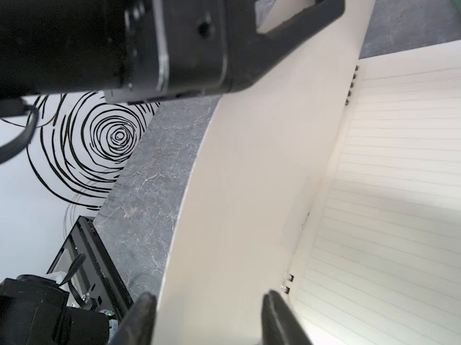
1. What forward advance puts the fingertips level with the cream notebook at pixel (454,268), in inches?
2.4 inches
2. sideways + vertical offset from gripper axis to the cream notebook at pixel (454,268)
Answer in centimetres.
Right: 14.8 centimetres / down: 5.2 centimetres
